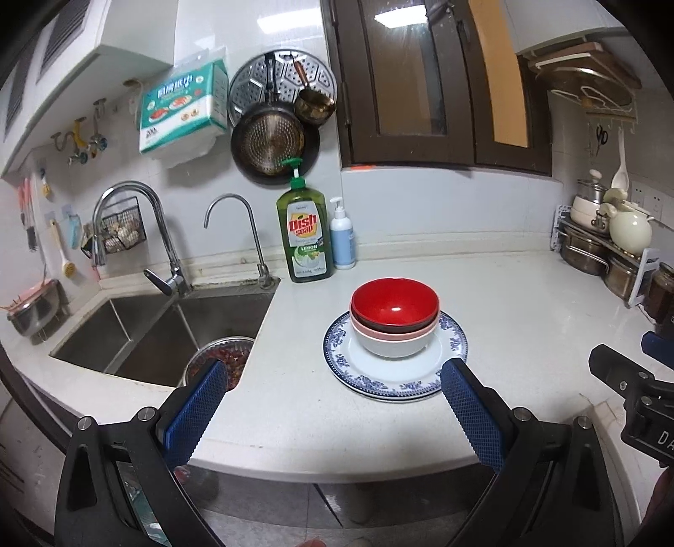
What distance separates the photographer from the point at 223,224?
67.9 centimetres

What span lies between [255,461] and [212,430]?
0.266 feet

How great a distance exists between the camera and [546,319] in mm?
383

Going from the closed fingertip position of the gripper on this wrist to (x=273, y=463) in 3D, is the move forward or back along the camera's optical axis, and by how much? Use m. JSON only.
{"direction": "forward", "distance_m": 0.108}

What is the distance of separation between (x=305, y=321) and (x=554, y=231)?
84.8 cm

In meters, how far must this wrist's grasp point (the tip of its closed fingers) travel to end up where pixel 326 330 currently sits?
0.328

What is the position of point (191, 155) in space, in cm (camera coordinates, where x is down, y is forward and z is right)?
(-32.8, 51.9, -35.9)

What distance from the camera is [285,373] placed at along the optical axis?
370 millimetres

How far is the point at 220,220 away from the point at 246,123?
284 mm

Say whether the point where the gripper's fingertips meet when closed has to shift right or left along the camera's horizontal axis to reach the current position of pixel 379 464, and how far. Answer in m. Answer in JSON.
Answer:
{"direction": "right", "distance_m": 0.049}

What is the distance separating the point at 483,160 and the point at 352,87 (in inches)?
17.32

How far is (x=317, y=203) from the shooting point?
547 mm

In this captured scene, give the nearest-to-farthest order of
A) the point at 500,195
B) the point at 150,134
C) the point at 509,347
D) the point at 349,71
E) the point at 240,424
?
the point at 240,424, the point at 509,347, the point at 150,134, the point at 349,71, the point at 500,195

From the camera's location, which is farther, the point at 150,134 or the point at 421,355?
the point at 150,134

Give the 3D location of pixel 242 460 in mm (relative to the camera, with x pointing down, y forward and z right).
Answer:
(205, 241, -108)

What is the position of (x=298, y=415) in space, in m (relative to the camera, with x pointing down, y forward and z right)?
(0.166, 0.300, -0.046)

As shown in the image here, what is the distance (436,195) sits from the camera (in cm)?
63.1

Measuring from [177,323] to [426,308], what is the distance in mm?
662

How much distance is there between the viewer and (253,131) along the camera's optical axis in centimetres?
51.8

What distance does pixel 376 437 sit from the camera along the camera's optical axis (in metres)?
0.261

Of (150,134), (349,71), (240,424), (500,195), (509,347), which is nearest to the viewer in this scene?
(240,424)

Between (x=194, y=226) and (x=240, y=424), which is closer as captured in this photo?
(x=240, y=424)

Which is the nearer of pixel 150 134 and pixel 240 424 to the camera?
pixel 240 424

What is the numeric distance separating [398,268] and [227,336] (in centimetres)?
51.8

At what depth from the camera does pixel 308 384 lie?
0.346 metres

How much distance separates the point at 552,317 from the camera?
0.384 meters

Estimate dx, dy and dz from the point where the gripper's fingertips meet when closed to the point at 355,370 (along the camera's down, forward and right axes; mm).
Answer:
(79, 208, 28)
